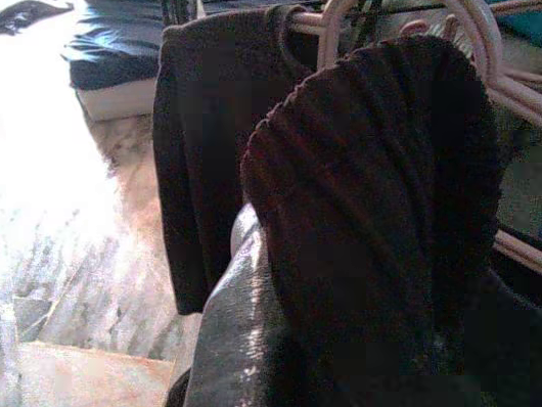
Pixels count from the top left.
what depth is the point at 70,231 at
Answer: 104.6 cm
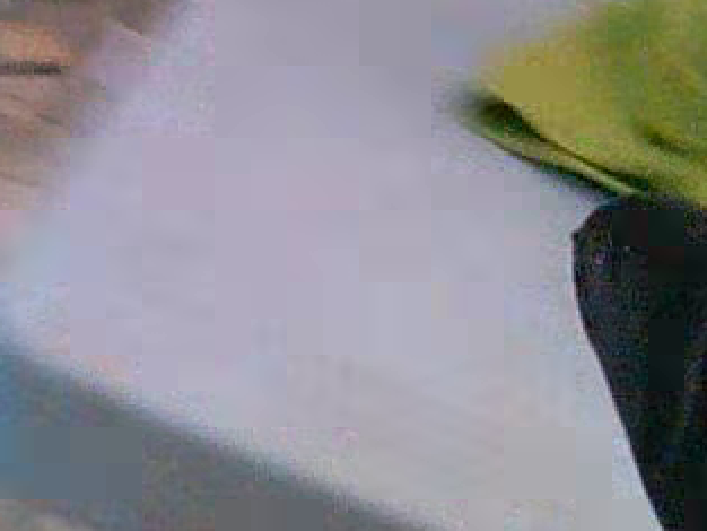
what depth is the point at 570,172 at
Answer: 35.4 cm
